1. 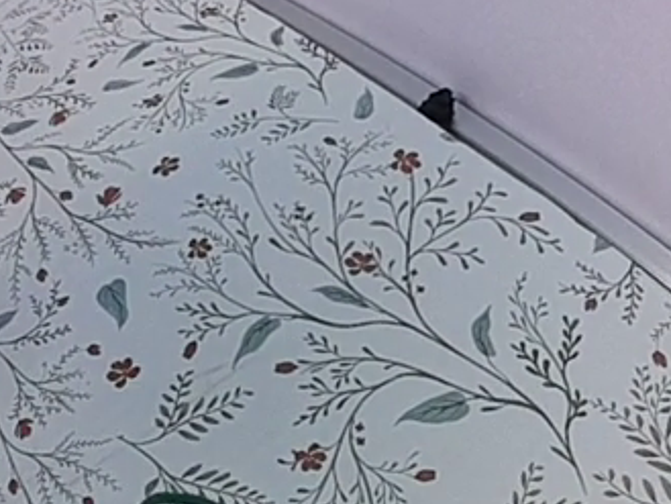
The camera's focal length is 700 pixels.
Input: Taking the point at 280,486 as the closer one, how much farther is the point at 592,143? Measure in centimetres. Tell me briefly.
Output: Close to 7.4 centimeters.
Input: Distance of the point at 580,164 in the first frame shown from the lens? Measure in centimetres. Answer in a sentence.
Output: Its depth is about 37.9 centimeters.
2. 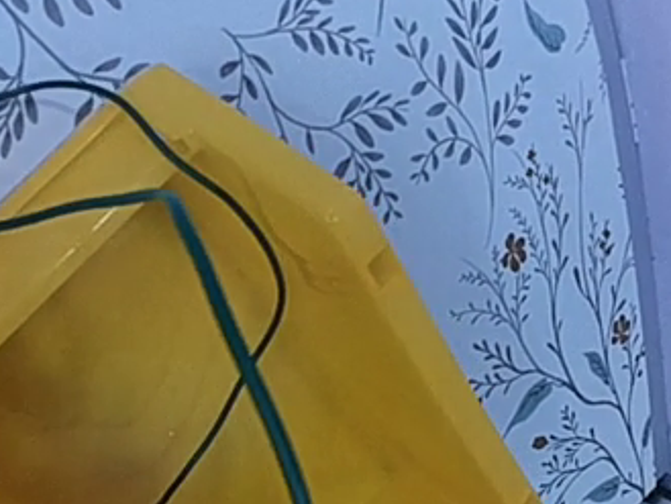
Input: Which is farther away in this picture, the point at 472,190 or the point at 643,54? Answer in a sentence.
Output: My answer is the point at 643,54.
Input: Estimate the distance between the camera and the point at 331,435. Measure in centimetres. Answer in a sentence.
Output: That's 23.1 centimeters.
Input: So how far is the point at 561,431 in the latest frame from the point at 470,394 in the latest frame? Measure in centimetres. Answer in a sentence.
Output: It comes to 17.3 centimeters.
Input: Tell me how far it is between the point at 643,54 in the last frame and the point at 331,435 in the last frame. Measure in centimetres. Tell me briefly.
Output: 22.5 centimeters or so.
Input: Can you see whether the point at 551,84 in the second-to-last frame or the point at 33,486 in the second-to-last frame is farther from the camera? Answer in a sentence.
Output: That would be the point at 551,84 in the second-to-last frame.
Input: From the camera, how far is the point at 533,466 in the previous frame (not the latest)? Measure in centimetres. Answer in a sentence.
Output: It's roughly 27.8 centimeters from the lens.
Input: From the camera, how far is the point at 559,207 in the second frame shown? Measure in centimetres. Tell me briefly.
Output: Depth: 28.1 centimeters.
